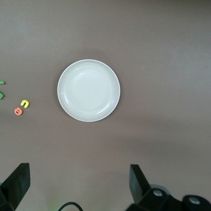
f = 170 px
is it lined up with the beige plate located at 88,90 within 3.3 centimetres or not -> No.
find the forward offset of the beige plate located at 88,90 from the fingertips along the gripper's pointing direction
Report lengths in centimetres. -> 40.5 centimetres.
